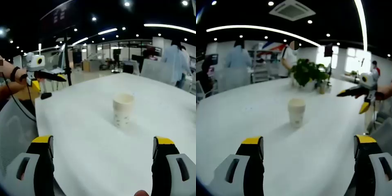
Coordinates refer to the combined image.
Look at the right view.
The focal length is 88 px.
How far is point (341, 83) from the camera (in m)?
1.429
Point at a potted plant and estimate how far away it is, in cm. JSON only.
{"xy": [309, 73], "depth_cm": 72.5}
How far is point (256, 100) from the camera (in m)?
0.556
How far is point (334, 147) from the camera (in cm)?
27.6
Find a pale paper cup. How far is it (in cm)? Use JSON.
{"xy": [296, 111], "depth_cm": 32.7}
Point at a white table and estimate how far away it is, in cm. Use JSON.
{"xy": [249, 122], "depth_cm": 34.3}
